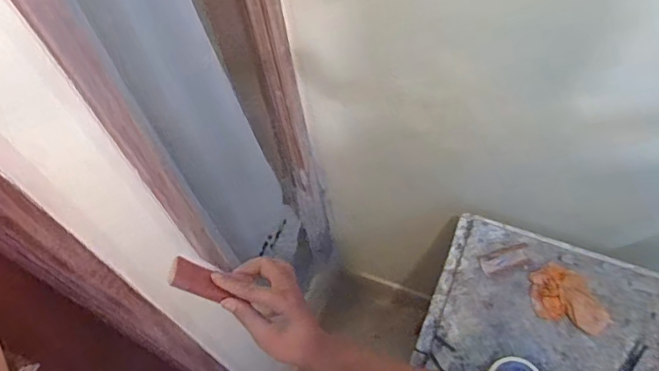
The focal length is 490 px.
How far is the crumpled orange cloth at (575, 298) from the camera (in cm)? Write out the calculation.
Endpoints: (529, 290), (611, 319)
True span: about 16.2 cm
Apparent span = sqrt((611 - 529)^2 + (319 - 290)^2) = 87 px
Depth = focal length * true span / apparent span = 490 * 16.2 / 87 = 91.2 cm
